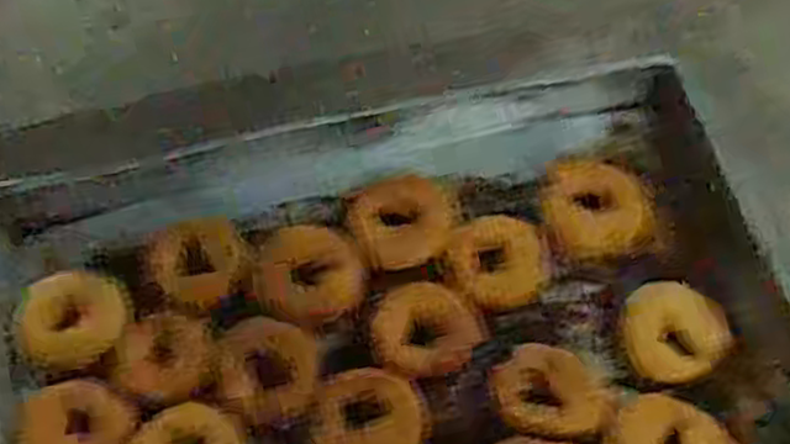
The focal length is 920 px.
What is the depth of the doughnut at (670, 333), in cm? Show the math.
Opposite edges: (620, 333), (732, 333)
Actual size ~ 8.9 cm
Apparent size = 732 - 620 = 112 px
Distance = focal length * actual size / apparent size = 920 * 8.9 / 112 = 73.1 cm
